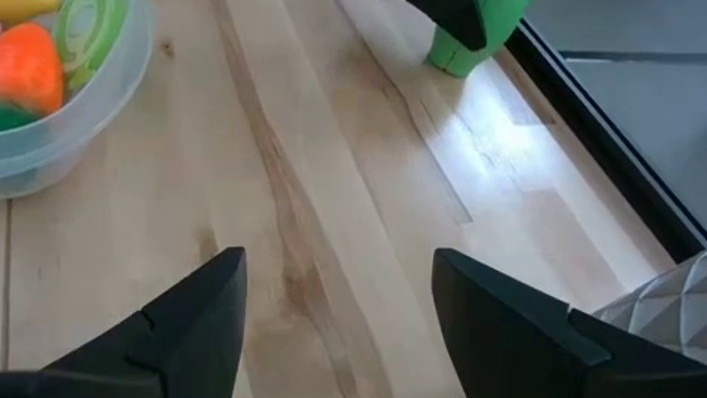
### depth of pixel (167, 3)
32.1 centimeters

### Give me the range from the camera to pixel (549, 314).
7.8 centimeters

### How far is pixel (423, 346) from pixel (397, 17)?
27.7 centimeters

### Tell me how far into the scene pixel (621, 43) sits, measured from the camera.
268.3 centimeters

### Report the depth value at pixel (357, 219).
26.3 centimeters

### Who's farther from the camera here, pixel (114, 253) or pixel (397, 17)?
pixel (397, 17)

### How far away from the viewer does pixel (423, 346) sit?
23.2 centimeters

